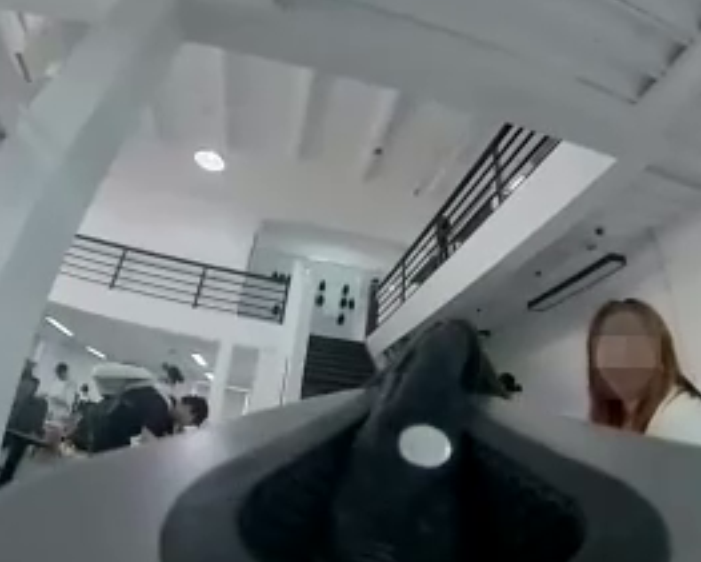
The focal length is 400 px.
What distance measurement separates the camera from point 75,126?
38.97 inches

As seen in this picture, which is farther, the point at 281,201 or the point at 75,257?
the point at 281,201

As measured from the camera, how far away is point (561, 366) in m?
4.18

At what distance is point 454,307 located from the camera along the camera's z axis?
444.3 centimetres

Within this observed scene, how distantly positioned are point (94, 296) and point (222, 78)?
4.53 m

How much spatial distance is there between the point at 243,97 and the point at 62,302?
4995 mm

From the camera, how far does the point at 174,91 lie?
6734mm

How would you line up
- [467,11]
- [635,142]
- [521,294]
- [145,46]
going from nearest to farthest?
1. [145,46]
2. [467,11]
3. [635,142]
4. [521,294]

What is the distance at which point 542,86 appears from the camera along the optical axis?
5.377 feet

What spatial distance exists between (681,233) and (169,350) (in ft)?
26.33

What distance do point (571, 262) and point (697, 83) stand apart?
240.2 cm

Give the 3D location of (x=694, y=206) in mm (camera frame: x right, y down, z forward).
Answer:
(2776, -494, 2539)

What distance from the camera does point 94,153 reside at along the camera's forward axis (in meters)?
1.11

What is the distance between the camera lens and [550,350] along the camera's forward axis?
437.6 centimetres

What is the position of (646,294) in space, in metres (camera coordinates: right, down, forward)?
(2.592, 0.219, 3.044)

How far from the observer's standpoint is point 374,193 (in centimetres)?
917.8

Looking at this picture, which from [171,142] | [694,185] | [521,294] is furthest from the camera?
[171,142]

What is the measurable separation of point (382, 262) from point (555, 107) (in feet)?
25.43

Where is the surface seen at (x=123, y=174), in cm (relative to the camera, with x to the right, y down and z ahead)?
(-467.2, -200.1, 762.4)

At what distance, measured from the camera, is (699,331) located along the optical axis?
8.104 ft

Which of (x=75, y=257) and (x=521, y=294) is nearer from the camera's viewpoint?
(x=521, y=294)

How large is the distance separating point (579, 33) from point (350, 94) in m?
5.82

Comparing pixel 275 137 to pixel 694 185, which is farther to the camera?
pixel 275 137
